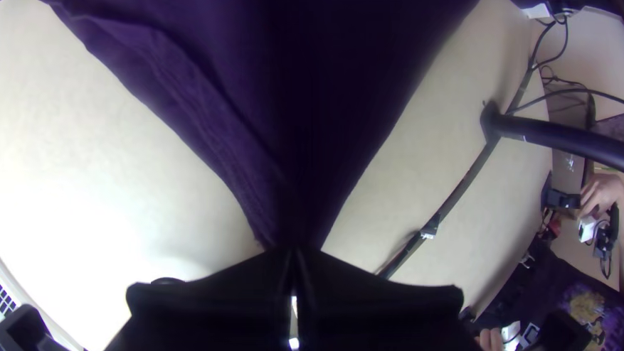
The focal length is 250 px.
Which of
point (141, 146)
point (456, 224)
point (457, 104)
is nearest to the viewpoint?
point (141, 146)

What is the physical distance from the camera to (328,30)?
6.96 inches

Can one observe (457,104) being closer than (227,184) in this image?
No

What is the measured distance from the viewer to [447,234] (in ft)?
0.86

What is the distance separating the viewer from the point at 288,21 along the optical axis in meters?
0.16

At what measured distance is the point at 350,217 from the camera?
213mm

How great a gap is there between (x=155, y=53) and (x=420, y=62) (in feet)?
0.73

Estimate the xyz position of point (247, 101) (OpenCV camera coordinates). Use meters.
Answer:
(-0.046, -0.054, 0.166)

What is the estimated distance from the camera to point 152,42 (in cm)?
13.0

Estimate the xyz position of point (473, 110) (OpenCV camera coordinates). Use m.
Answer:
(0.189, -0.077, 0.234)

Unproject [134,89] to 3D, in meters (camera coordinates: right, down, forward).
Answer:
(-0.127, -0.065, 0.137)

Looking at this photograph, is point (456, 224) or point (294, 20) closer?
point (294, 20)

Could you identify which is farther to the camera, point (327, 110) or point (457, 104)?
point (457, 104)

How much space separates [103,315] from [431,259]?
0.39m

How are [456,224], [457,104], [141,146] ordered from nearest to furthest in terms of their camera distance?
[141,146] < [457,104] < [456,224]

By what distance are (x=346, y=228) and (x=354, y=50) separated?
0.15m

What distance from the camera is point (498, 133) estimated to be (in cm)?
24.4

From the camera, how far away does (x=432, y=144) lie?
8.81 inches

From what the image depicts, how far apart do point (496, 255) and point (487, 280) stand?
58 millimetres

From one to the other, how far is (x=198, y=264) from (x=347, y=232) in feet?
0.44

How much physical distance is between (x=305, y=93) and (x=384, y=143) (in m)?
0.08

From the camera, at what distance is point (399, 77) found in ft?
0.65

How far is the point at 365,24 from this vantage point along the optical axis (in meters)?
0.18
